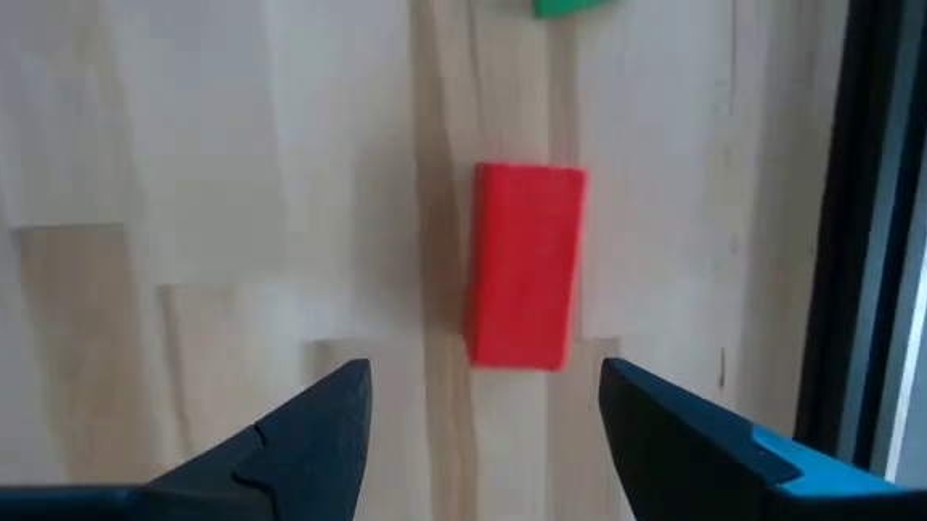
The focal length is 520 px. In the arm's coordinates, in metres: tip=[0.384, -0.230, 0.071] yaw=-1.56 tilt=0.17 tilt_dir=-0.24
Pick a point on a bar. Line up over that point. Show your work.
Bar: pixel (526, 264)
Going straight down, the gripper lands at: (472, 321)
Gap right in the picture ~ 0.015 m
Gap up in the picture ~ 0.018 m
Picture right, in the arm's axes = (cos(yaw), sin(yaw)) = (cos(-1.56), sin(-1.56)) = (0.011, -1.000)
Picture up, in the arm's axes = (-sin(yaw), cos(yaw)) = (1.000, 0.011)
Move = gap right * picture right + gap up * picture up = 0.015 * (0.011, -1.000) + 0.018 * (1.000, 0.011) = (0.018, -0.015) m
New position = tip + move = (0.384, -0.230) + (0.018, -0.015) = (0.402, -0.245) m
Distance to move = sqrt(0.018**2 + (-0.015)**2) = 0.023 m
Lined up before moving (within 0.02 m)? 0.023 >= 0.02, so no
